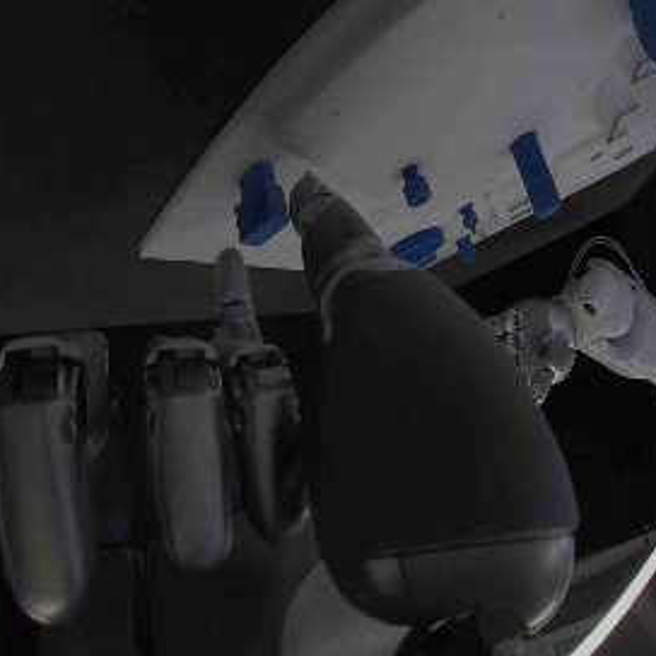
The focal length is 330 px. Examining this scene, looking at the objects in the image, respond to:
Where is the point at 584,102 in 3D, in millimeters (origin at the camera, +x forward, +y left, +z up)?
(151, -167, 112)

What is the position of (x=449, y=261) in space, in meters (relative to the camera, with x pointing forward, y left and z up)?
(0.492, -0.194, 0.083)

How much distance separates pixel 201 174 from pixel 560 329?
49.7cm

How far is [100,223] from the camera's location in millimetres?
141

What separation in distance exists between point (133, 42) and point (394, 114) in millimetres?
96

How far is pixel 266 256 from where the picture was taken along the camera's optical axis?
23.9cm

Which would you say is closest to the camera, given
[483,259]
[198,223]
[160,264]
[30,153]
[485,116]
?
[30,153]

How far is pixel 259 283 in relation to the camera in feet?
1.000

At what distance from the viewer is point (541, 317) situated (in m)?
0.420

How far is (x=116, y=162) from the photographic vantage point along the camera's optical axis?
113 millimetres

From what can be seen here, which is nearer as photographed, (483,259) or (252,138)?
(252,138)

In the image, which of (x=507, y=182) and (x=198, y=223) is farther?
(x=507, y=182)

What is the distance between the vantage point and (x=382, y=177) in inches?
6.07

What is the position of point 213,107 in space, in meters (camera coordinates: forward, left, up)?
(0.106, 0.043, 0.067)

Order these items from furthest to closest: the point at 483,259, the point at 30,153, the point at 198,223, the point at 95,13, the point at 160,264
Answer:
1. the point at 483,259
2. the point at 160,264
3. the point at 198,223
4. the point at 30,153
5. the point at 95,13

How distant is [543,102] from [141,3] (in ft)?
0.576

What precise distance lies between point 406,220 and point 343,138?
151mm

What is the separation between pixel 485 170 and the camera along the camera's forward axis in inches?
6.98

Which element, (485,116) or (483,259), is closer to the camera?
(485,116)

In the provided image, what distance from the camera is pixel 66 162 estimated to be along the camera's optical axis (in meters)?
0.100

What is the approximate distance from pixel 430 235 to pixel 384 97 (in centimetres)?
20.9

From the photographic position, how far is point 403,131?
0.126 m

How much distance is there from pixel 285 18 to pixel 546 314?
0.479m
